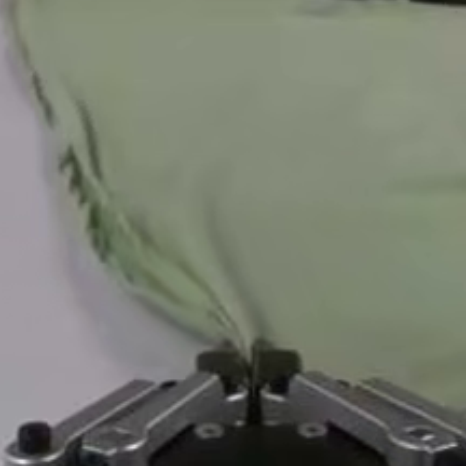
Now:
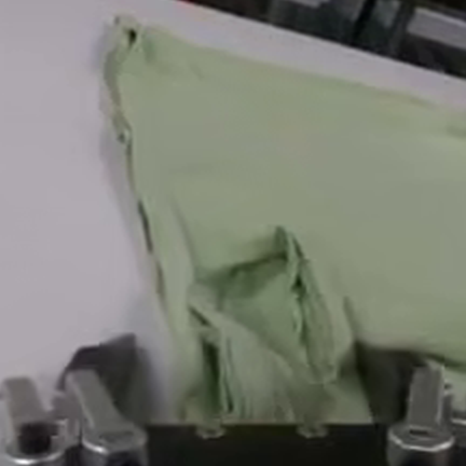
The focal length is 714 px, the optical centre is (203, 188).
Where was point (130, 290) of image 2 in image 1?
[41, 191]
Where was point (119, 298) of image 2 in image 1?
[33, 198]
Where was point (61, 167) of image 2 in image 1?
out of view
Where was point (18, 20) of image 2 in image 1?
out of view
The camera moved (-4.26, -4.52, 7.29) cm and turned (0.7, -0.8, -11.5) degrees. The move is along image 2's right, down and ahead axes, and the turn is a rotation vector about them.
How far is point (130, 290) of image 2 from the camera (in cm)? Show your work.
Same point in image 1: (41, 191)
Lens distortion: small
With the camera's turn undone = (41, 191) rotated by (-0.7, 0.8, 11.5) degrees = (53, 168)
Parallax in y = 168 - 290 = -122 px
Pixels from centre = 168 - 188 = -20 px
Depth = (focal length * move down - pixels from centre * move ahead) / parallax = (714 * (-4.52) - (-20) * 7.29) / (-122) = (-3227.28 - (-145.8)) / (-122) = -3081.48 / (-122) = 25.3 cm
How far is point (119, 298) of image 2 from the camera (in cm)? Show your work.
Same point in image 1: (33, 198)
Lens distortion: small
With the camera's turn undone = (33, 198) rotated by (-0.7, 0.8, 11.5) degrees = (44, 174)
Parallax in y = 174 - 298 = -124 px
Pixels from centre = 174 - 188 = -14 px
Depth = (focal length * move down - pixels from centre * move ahead) / parallax = (714 * (-4.52) - (-14) * 7.29) / (-124) = (-3227.28 - (-102.06)) / (-124) = -3125.22 / (-124) = 25.2 cm
